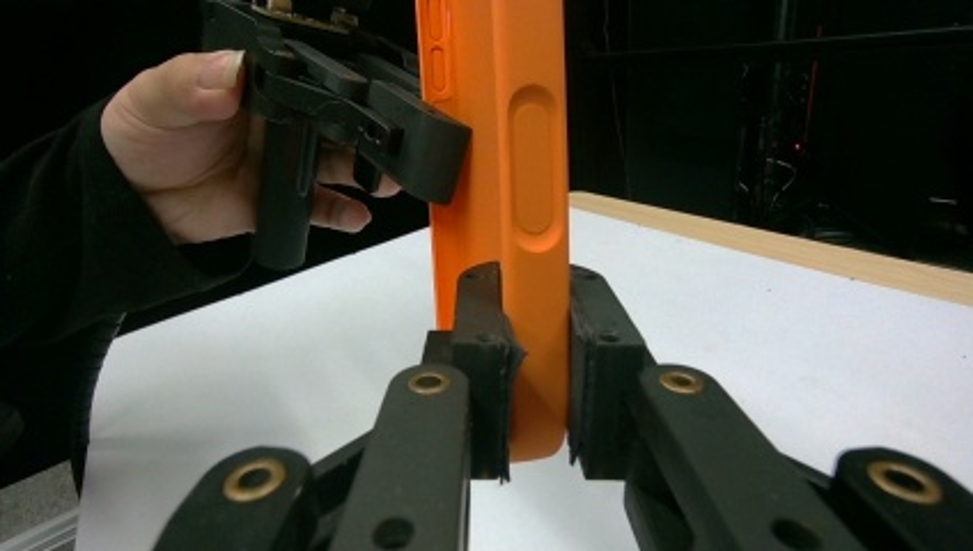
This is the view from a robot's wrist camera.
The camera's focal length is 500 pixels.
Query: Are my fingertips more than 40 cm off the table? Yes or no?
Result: No
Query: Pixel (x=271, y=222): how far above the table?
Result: 14 cm
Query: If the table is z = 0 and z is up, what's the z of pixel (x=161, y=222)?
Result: 15 cm
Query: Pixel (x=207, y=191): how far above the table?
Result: 16 cm
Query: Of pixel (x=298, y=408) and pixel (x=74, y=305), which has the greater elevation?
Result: Pixel (x=74, y=305)
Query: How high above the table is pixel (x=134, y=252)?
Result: 14 cm
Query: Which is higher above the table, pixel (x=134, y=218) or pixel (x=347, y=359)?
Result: Pixel (x=134, y=218)
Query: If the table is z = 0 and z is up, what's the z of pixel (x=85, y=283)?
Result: 13 cm
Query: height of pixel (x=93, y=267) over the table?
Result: 13 cm
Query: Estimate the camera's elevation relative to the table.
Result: 20 cm
